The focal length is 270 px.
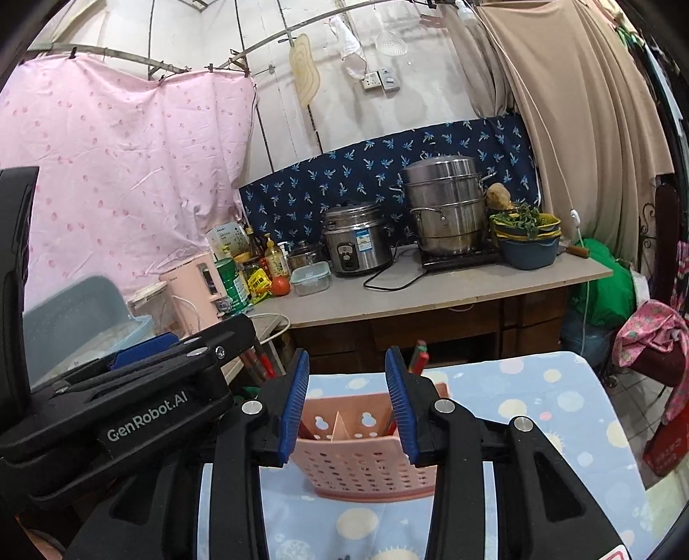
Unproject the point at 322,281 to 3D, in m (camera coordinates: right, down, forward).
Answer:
(-0.079, 0.005, 0.967)

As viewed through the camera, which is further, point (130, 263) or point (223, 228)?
point (223, 228)

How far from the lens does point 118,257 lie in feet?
1.998

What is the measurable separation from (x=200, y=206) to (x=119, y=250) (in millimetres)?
498

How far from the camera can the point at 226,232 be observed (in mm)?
1204

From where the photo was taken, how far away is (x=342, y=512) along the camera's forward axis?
24.6cm

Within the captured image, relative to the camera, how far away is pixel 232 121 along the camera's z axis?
3.629ft

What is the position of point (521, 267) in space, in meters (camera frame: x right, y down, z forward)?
(0.553, -0.044, 0.709)

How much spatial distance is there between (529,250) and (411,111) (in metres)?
0.885

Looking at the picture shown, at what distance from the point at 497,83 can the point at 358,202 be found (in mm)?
906

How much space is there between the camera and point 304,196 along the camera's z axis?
4.111 ft

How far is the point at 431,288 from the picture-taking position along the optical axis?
767mm

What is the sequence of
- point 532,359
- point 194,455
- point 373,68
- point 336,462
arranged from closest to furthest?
point 194,455 → point 336,462 → point 532,359 → point 373,68

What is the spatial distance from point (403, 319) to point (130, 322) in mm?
756

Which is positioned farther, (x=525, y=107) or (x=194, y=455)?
(x=525, y=107)

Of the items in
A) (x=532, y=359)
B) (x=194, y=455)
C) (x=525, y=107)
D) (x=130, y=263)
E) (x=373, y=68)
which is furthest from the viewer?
(x=373, y=68)

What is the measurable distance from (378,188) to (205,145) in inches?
32.35

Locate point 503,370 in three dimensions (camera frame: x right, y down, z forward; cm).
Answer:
(28.9, 16.1, 40.7)

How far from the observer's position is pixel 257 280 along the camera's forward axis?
1101 millimetres

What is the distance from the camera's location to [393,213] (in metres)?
1.206

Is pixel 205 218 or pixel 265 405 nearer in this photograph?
pixel 265 405

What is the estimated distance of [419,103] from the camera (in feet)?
3.527

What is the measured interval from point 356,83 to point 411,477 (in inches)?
58.42
